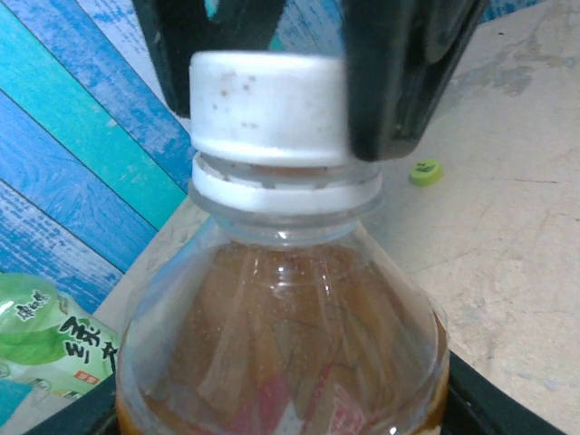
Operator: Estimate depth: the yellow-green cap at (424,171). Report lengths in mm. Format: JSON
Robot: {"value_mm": 357}
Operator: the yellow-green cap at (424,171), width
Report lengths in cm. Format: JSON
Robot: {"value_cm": 3.0}
